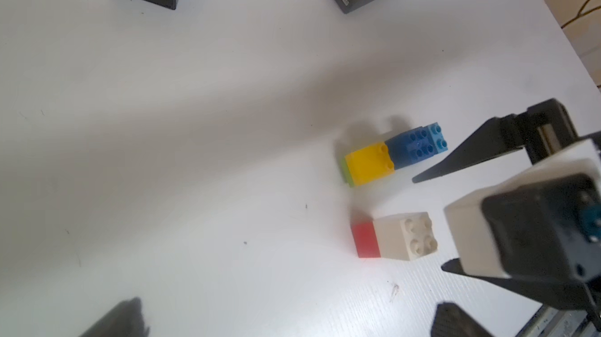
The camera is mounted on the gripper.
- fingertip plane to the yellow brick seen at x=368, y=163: 203 mm
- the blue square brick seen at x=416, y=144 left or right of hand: right
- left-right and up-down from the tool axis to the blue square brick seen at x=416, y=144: right by 129 mm, down by 47 mm
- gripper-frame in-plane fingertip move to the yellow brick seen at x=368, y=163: right by 82 mm, down by 64 mm
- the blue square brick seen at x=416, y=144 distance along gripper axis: 209 mm
